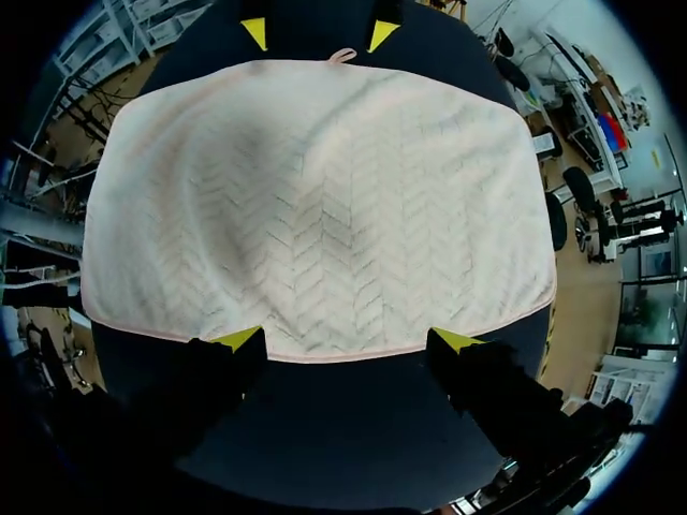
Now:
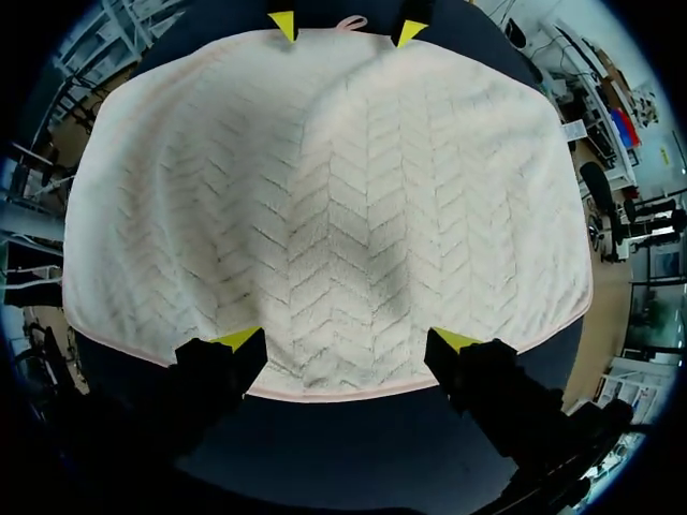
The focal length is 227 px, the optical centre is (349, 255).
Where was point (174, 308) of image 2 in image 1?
[202, 295]
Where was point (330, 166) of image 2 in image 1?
[323, 188]
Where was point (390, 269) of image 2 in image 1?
[366, 264]
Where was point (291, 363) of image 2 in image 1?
[296, 332]
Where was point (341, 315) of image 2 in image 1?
[332, 297]
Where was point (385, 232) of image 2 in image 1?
[364, 236]
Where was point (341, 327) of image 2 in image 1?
[332, 305]
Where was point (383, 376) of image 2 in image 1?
[364, 343]
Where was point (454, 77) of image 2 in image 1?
[428, 105]
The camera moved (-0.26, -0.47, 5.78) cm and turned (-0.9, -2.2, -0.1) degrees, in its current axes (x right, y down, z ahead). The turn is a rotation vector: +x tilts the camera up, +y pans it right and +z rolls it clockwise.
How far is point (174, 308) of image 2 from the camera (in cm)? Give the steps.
Match in image 1: (202, 295)
Lens distortion: too large to triangulate
Depth ≈ 12.6 cm
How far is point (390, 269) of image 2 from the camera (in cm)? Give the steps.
Match in image 1: (366, 264)
Lens distortion: small
Corrected for the turn = (366, 264) rotated by (0.9, 2.2, 0.1) degrees = (375, 260)
Disparity in x = 375 − 390 = -15 px
Pixels from centre = 375 − 349 = 26 px
Depth = (focal length × move right − pixels from centre × move ahead) / disparity = (227 × (-0.26) − 26 × 5.78) / (-15) = (-59.02 − 150.28) / (-15) = -209.3 / (-15) = 14.0 cm
